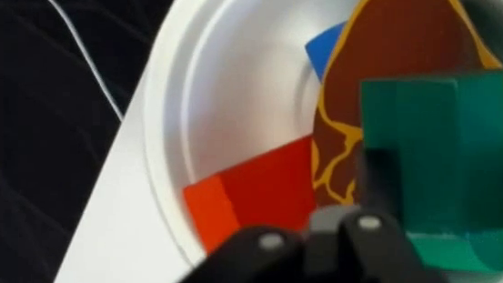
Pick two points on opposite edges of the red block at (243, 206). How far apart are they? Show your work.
True size: about 4.3 cm
Endpoints: (195, 227), (311, 179)
Size in the image = sqrt((311 - 195)^2 + (227 - 179)^2) = 126 px
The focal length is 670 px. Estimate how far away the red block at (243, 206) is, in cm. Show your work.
Depth = focal length * true size / size in the image = 670 * 4.3 / 126 = 22.9 cm
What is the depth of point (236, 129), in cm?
26.3
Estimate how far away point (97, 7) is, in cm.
104.2
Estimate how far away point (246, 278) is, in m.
0.108
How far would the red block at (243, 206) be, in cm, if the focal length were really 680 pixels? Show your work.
Depth = focal length * true size / size in the image = 680 * 4.3 / 126 = 23.2 cm
